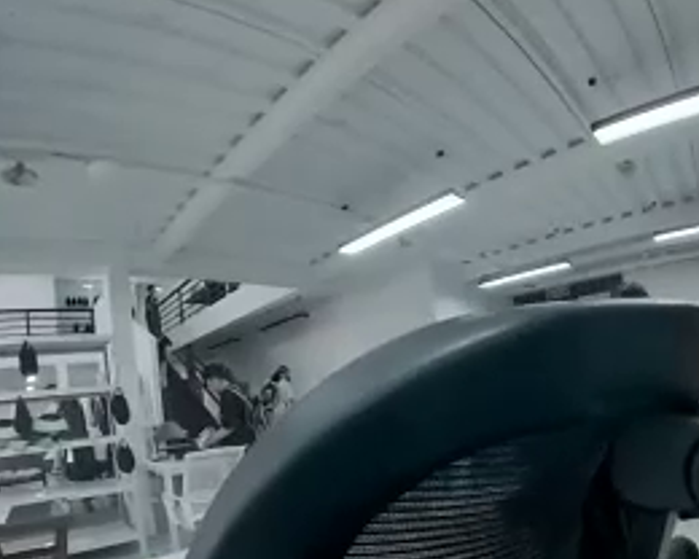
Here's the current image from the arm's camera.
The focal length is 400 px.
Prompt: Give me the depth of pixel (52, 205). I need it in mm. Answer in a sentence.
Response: Pixel (52, 205) appears at a camera distance of 2712 mm.

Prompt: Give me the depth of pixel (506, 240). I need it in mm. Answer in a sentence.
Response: Pixel (506, 240) appears at a camera distance of 5083 mm.

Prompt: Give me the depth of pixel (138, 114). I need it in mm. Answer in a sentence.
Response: Pixel (138, 114) appears at a camera distance of 2200 mm.

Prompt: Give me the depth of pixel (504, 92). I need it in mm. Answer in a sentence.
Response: Pixel (504, 92) appears at a camera distance of 2606 mm.

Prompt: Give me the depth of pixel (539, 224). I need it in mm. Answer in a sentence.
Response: Pixel (539, 224) appears at a camera distance of 4656 mm.

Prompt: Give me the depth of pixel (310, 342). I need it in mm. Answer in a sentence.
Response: Pixel (310, 342) appears at a camera distance of 5123 mm.

